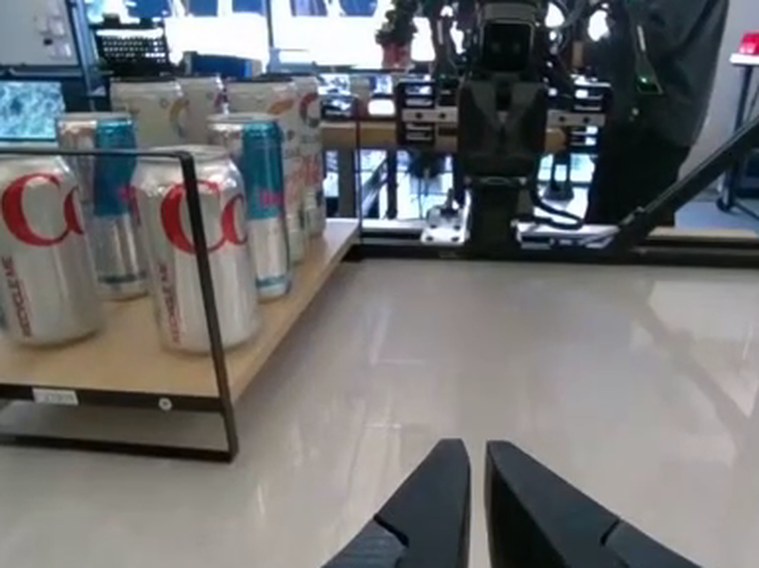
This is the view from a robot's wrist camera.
- If the hand keeps moving straight where it points, how far until the fingertips are level with the round metal can at pixel (244, 134)? Reply in plain English.
- Looking down the gripper's axis, the fingertips are behind the round metal can at pixel (244, 134) by 373 mm.
- Move the end effector until it points at the round metal can at pixel (244, 134) — how far in each direction, sideways and vertical? Reply in plain English.
- The gripper is lined up with the round metal can at pixel (244, 134) once it moves 131 mm to the left and 51 mm up.
